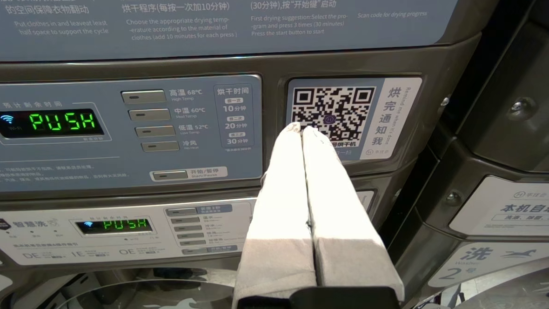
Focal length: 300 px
Q: Estimate the camera's range to the spot at [191, 259]. [centimeters] Return JSON.
A: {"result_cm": 36.2}
Q: Report the point-to-point distance between the spot at [191, 259] and the spot at [149, 187]. [centimeters] Return JSON.
A: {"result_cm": 14.0}
Q: How far does the camera sit from the spot at [149, 187]? [centimeters] Return JSON.
A: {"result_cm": 26.3}
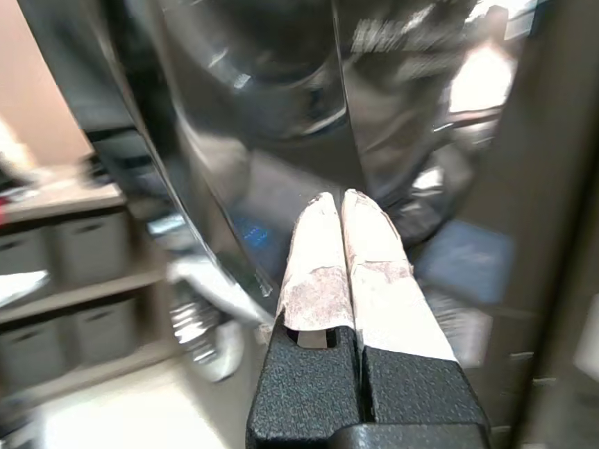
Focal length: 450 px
Q: Estimate the camera's range to the spot at [155, 380]. [centimeters] Return JSON.
A: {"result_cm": 195.2}
Q: Report the point-to-point distance between the spot at [181, 392] and the spot at [192, 444]. [centimeters] Return JSON.
A: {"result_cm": 27.3}
Q: How far does the camera sit from the spot at [592, 125]? [centimeters] Return JSON.
A: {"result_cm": 44.3}
